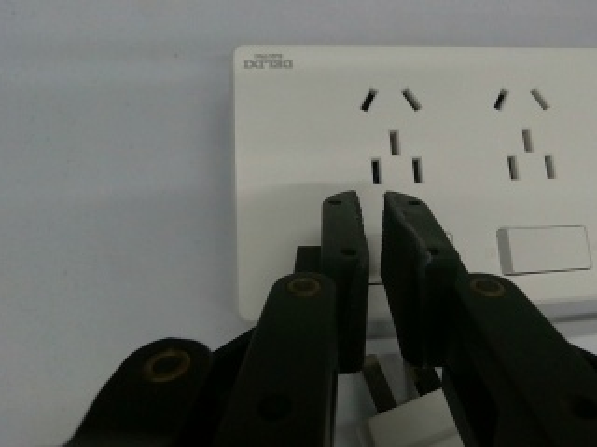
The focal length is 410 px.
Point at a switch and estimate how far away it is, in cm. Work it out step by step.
Position in the image: (540, 248)
Edge pixels: (543, 228), (545, 271)
Size in pixels = √((545 − 543)² + (271 − 228)²) = 43 px
Actual size ≈ 1.3 cm
Depth = focal length × actual size / size in pixels = 410 × 1.3 / 43 = 12.4 cm
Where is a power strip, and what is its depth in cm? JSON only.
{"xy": [562, 148], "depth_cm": 12.9}
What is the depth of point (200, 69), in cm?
14.5
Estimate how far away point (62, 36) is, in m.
0.142
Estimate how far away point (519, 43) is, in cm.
16.3
